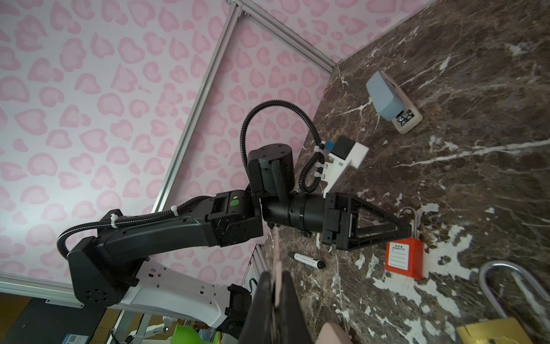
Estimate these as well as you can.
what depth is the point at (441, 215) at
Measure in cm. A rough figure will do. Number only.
25
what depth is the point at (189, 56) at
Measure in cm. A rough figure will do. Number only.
64
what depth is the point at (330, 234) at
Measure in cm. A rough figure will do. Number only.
25
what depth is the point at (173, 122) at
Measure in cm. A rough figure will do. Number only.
66
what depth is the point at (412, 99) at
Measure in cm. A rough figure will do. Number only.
35
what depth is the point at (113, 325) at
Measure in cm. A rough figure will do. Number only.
73
